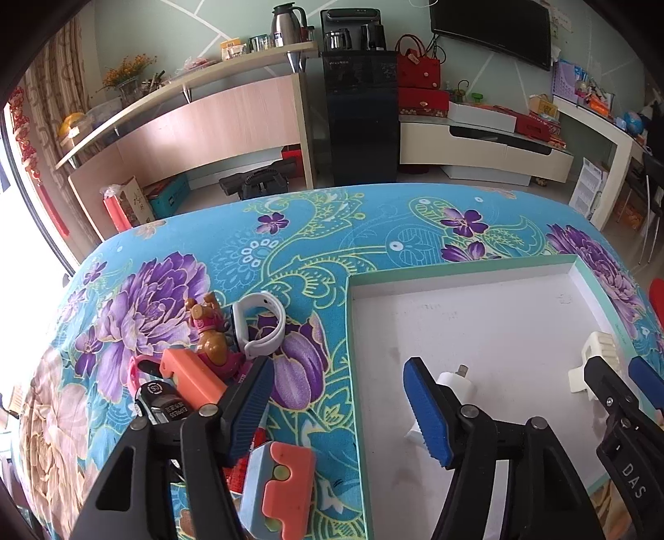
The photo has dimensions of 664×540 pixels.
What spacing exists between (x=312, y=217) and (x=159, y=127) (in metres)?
1.41

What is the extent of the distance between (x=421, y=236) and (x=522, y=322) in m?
0.15

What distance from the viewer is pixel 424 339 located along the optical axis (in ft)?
0.65

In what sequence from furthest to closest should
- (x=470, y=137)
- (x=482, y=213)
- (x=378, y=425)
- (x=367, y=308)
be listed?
(x=470, y=137)
(x=482, y=213)
(x=367, y=308)
(x=378, y=425)

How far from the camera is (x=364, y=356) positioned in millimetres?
194

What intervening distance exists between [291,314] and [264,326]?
2.7cm

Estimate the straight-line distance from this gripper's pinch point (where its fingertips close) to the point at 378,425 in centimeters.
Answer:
6.9

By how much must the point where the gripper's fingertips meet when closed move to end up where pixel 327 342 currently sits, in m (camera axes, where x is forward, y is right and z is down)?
(0.079, -0.007, 0.006)

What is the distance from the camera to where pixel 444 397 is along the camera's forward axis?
82 mm

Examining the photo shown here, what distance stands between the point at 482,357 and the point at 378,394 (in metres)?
0.09

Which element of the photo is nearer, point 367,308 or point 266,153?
point 367,308

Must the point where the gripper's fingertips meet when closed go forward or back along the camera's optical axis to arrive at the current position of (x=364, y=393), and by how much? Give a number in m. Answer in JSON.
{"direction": "forward", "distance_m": 0.044}

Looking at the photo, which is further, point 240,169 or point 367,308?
point 240,169

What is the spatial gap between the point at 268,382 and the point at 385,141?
1.22 m

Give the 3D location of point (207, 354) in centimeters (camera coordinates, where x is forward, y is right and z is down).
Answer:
(17.0, -9.7, 4.6)

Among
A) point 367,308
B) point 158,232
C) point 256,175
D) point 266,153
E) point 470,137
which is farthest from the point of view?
point 266,153

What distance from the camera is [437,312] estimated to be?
0.696 feet

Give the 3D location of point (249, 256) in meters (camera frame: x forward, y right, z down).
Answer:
(0.277, -0.100, -0.042)

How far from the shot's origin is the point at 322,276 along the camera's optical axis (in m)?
0.25

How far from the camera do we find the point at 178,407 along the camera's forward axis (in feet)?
0.43

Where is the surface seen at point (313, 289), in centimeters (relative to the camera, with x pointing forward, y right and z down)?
(24.4, -2.2, -0.4)

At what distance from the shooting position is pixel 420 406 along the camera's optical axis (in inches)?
3.51

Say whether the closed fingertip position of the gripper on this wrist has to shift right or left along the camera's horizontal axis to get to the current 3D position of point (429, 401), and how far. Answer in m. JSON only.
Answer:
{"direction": "right", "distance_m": 0.034}

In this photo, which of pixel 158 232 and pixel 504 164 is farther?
pixel 504 164

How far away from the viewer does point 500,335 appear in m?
0.19

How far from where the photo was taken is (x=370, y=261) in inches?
10.19

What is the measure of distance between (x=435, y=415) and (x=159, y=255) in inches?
15.17
